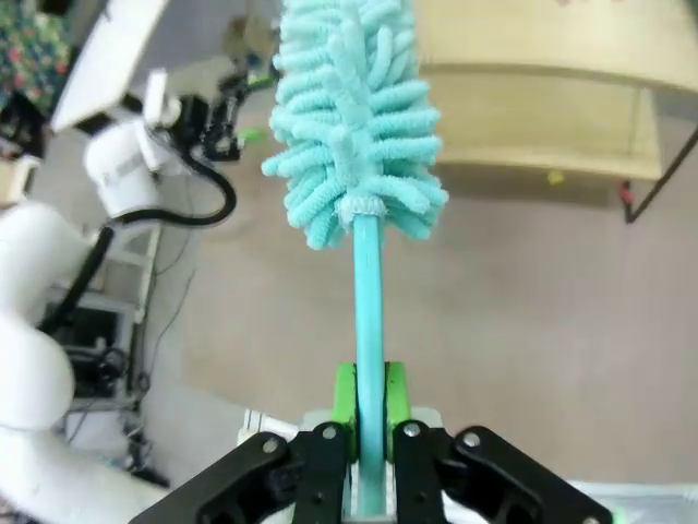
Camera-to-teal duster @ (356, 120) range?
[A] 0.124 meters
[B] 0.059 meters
A
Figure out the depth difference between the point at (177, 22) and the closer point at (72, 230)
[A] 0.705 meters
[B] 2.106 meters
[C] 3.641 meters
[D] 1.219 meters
B
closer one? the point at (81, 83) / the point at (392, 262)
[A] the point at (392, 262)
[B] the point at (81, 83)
A
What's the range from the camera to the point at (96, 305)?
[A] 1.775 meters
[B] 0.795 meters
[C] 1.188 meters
A
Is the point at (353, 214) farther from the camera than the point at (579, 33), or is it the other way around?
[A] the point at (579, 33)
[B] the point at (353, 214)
A
